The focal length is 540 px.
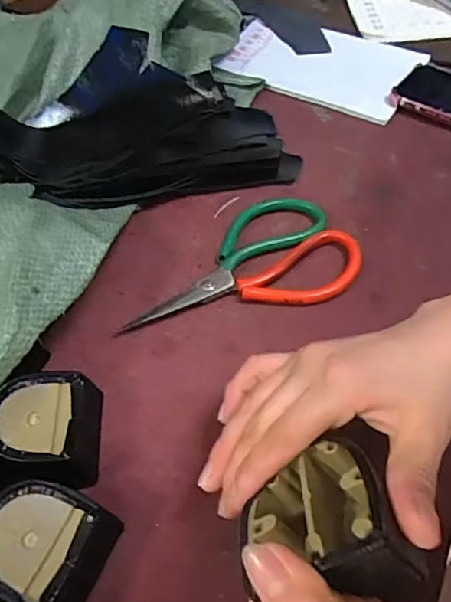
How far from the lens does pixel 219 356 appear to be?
0.380 m

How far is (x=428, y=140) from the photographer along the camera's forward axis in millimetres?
513

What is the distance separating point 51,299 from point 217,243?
154 mm

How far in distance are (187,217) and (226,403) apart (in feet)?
0.666

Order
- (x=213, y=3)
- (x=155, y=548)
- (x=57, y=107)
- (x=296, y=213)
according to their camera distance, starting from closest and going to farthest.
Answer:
(x=155, y=548), (x=296, y=213), (x=57, y=107), (x=213, y=3)

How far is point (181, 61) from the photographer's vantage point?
0.552 meters

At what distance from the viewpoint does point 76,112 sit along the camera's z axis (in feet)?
1.699

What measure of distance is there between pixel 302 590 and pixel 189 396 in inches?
7.01

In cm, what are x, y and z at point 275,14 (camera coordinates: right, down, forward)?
(6.0, -34.5, 63.9)

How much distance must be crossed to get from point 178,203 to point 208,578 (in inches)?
11.72

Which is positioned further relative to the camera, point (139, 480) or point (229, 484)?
point (139, 480)

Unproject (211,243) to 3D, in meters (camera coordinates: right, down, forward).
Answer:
(-0.012, -0.048, 0.444)

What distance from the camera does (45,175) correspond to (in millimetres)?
457

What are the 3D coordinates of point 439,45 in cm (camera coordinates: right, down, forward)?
(23.8, -28.4, 59.4)

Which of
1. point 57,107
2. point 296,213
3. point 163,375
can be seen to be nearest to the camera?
point 163,375

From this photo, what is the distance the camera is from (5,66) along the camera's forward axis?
0.509 metres

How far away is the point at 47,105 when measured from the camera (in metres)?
0.515

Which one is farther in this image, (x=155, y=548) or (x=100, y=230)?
(x=100, y=230)

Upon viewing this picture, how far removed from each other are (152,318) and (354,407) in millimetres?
183

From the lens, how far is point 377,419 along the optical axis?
25.1cm

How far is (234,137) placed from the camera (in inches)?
19.74

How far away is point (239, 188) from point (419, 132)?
18.9 centimetres
